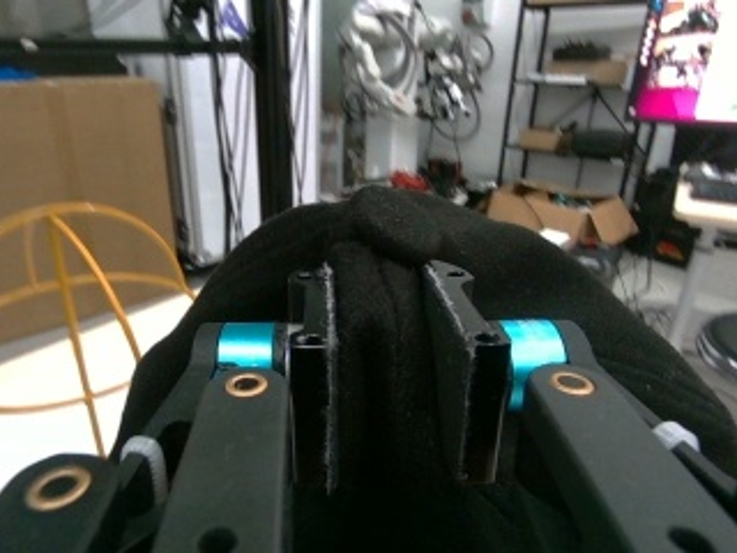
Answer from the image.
far object the point at (731, 291) vs the monitor located at (724, 58)	the point at (731, 291)
depth reading for the point at (701, 173)	1.45 metres
true distance the point at (735, 252) to the monitor located at (724, 58)	0.56 metres
estimated depth of the point at (183, 194)	2.02 metres
lens-to-point at (735, 252) distance	1.59 metres
Euclidean the point at (183, 194)–the point at (701, 173)	1.78 metres
the point at (590, 203) rearward offset from the point at (279, 199)	1.11 metres
